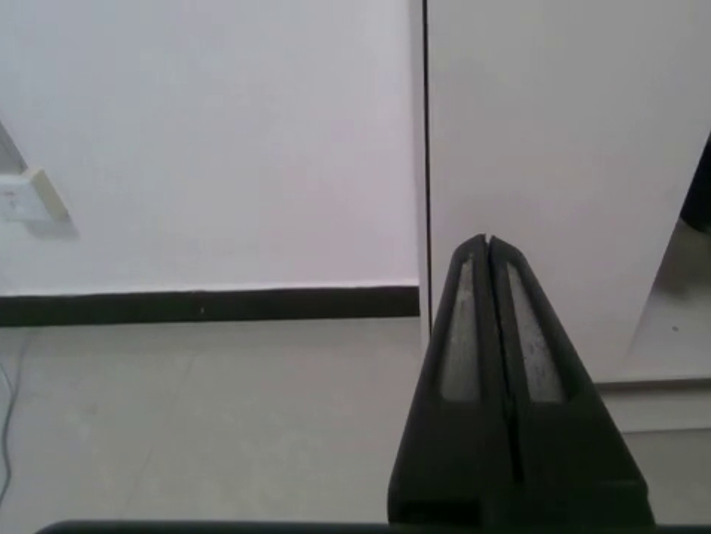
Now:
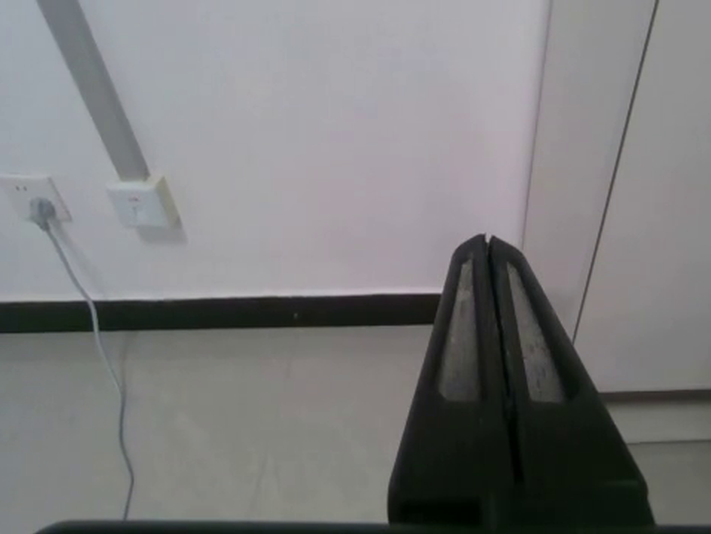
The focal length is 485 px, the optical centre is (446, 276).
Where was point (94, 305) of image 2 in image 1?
out of view
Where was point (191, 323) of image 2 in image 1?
[90, 318]
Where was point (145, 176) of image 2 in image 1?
[21, 169]
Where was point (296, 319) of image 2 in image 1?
[196, 313]
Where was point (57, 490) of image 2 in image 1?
out of view
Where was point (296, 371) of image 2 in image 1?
[192, 365]
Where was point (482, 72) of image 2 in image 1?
[350, 64]
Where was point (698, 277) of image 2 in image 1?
[541, 270]
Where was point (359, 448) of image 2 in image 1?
[243, 441]
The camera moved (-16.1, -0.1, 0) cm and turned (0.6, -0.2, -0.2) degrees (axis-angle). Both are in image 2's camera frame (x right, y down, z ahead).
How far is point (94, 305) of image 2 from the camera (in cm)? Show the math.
Match in image 1: out of view, so can't triangulate
Depth ≈ 74.4 cm
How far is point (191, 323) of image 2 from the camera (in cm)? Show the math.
Match in image 1: (90, 318)
Lens distortion: small
With the camera's turn undone = (90, 318) rotated by (-0.6, 0.2, 0.2) degrees = (92, 322)
Disparity in x = 92 - 191 = -99 px
Pixels from centre = 92 - 446 = -354 px
Depth = (focal length · move right - pixels from centre · move ahead) / disparity = (485 · (-16.1) - (-354) · 0) / (-99) = (-7808.5 - 0) / (-99) = -7808.5 / (-99) = 78.9 cm
